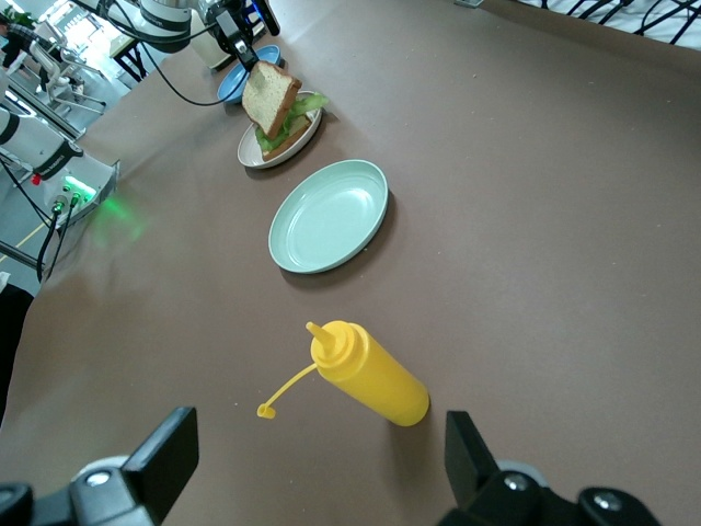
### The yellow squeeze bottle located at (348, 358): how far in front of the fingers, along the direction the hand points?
14 cm

